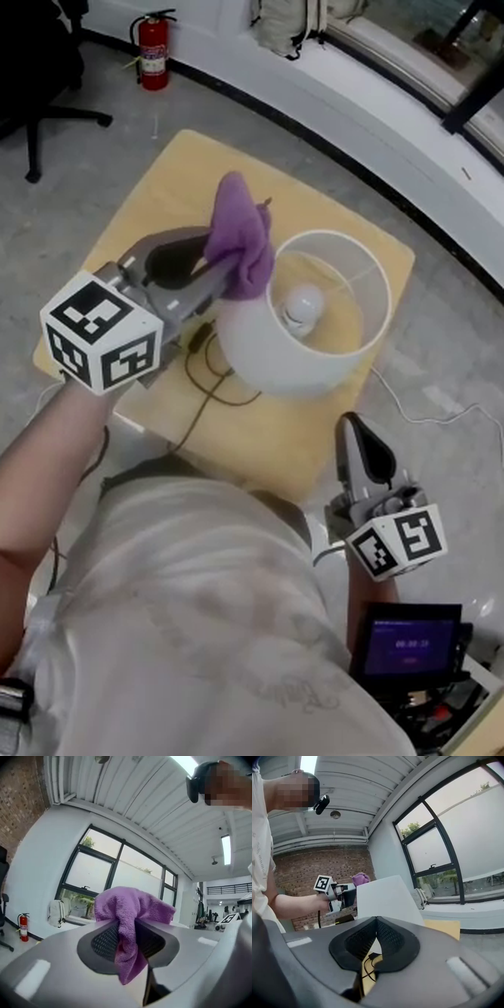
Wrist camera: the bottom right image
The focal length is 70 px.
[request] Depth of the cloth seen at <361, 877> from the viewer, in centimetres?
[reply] approximately 29.9 cm
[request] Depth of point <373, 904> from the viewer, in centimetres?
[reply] approximately 18.2 cm
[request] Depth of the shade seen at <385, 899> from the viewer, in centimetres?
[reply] approximately 17.7 cm
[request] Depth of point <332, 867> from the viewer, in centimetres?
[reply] approximately 183.0 cm
